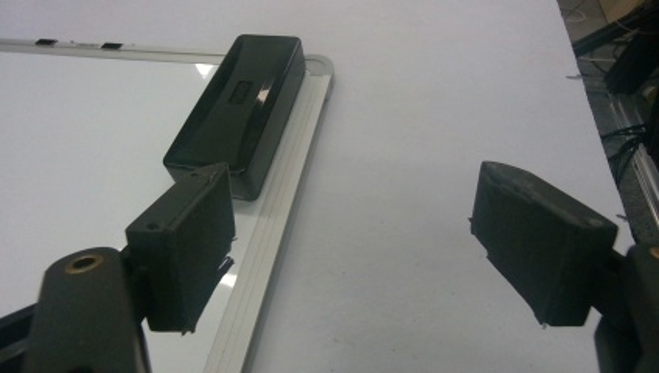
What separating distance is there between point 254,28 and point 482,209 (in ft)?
0.994

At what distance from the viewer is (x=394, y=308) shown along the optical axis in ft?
0.546

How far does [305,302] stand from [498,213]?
0.367 ft

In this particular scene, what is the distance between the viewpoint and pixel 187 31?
330 mm

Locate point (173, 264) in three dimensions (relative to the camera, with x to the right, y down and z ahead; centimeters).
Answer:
(-3.2, 1.6, 6.9)

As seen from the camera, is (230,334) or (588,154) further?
(588,154)

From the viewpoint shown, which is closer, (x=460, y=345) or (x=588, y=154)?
(x=460, y=345)

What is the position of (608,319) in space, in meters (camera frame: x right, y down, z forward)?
(0.057, 0.027, 0.069)

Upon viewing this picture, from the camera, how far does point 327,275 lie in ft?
0.584

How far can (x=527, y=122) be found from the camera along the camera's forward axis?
0.232m

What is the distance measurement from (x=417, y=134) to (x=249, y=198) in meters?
0.121

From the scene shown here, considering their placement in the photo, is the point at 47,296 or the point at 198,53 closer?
the point at 47,296

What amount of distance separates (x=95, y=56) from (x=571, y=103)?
390 mm

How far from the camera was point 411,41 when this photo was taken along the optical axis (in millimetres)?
297

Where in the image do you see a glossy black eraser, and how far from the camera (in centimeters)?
[237,109], 20.4 centimeters

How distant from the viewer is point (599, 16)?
4.707ft

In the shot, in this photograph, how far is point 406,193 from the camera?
8.06 inches

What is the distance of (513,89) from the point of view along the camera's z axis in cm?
25.3
